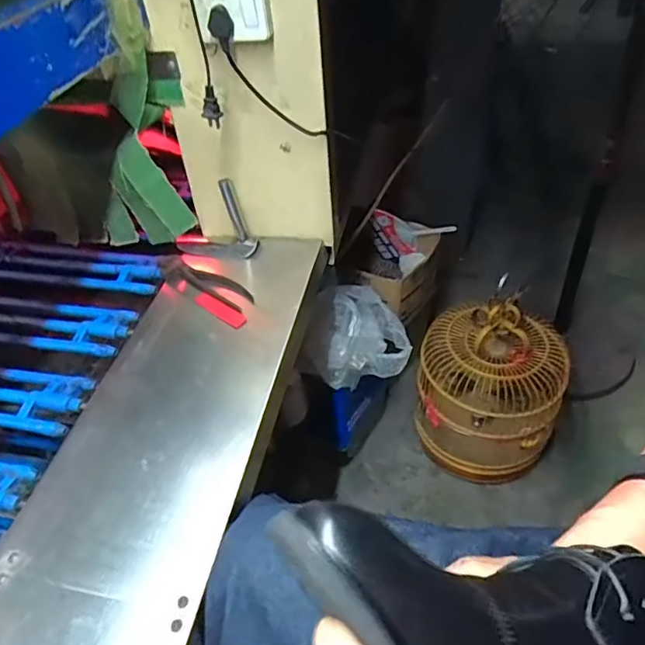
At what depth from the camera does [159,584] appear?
1.719ft

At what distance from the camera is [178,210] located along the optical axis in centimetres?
85.9

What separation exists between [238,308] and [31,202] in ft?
1.60

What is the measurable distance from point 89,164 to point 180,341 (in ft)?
1.11

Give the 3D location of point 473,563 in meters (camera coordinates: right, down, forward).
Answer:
(0.082, 0.131, 0.295)

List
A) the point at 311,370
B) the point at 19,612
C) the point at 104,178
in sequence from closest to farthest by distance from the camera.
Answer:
the point at 19,612, the point at 104,178, the point at 311,370

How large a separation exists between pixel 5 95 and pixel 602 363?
71.51 inches

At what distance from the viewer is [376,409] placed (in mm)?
1404

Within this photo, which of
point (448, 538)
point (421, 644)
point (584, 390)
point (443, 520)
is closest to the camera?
point (421, 644)

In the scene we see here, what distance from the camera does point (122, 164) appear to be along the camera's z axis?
2.614 feet

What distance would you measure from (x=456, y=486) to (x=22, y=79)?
1262 mm

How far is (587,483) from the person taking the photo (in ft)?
4.40

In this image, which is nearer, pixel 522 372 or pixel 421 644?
pixel 421 644

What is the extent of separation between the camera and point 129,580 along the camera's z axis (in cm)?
52.8

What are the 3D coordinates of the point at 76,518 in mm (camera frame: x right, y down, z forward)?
(-264, 211, 579)

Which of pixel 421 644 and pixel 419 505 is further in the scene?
pixel 419 505

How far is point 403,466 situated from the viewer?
141.3 centimetres

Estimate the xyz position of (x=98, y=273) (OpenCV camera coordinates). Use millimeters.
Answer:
(-419, -91, 994)

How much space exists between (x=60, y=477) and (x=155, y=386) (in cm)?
15.6

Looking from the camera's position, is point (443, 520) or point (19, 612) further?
point (443, 520)

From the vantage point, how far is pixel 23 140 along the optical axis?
86.6 cm

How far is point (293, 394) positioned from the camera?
1.11m

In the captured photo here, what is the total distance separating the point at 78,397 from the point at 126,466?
0.18m
